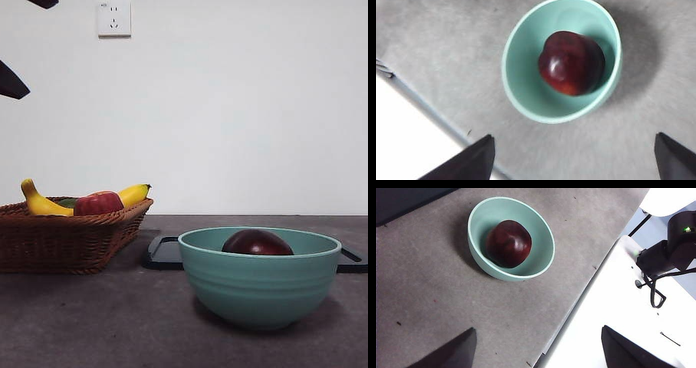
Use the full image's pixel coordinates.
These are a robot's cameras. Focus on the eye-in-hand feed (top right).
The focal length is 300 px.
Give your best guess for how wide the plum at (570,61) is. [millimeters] To fit around the plum at (570,61), the fingers should spread 63 millimeters.
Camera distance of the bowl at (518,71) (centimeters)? The bowl at (518,71) sits 31.6 centimeters from the camera.
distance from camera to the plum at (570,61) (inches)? The plum at (570,61) is at a depth of 10.4 inches.
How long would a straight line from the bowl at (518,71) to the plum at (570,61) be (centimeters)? In the real scene, the bowl at (518,71) and the plum at (570,61) are separated by 7.7 centimeters, point to point.
